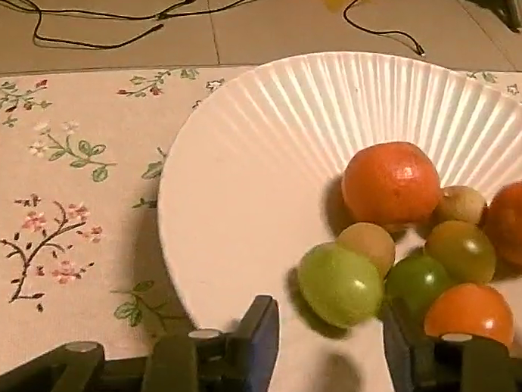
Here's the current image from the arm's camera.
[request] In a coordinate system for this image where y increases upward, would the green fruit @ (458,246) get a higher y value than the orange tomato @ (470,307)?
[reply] Yes.
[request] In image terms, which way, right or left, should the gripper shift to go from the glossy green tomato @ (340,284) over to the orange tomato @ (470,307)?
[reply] Right.
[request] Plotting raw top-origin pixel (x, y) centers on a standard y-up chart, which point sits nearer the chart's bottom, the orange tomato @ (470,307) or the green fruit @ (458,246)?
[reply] The green fruit.
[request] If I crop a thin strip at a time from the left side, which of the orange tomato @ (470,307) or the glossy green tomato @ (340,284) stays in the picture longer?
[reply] The orange tomato.
